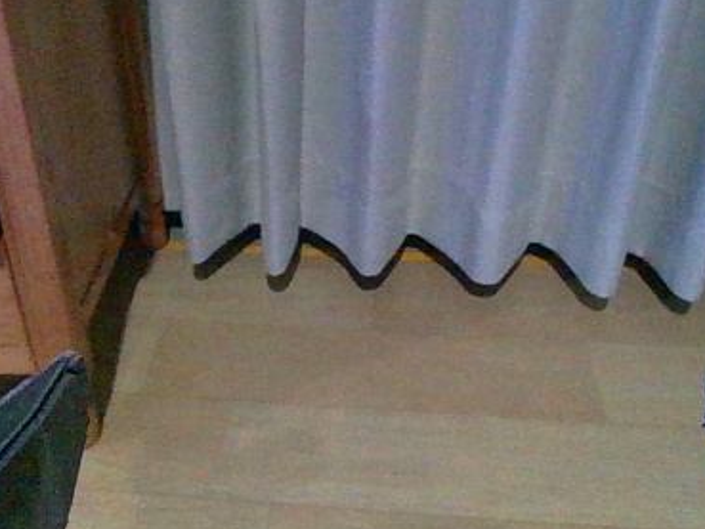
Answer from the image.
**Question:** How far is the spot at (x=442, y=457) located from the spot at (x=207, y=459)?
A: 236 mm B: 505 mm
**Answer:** A

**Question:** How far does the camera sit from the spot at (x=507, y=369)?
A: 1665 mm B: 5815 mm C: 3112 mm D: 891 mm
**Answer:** D

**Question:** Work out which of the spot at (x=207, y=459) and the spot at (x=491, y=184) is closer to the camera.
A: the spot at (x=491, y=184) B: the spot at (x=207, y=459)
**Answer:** B

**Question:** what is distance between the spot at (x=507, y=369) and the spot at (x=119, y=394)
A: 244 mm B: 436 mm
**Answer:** B

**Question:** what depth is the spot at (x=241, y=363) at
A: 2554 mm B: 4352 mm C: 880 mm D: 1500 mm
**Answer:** C

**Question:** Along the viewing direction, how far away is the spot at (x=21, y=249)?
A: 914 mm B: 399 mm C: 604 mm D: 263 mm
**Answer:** C

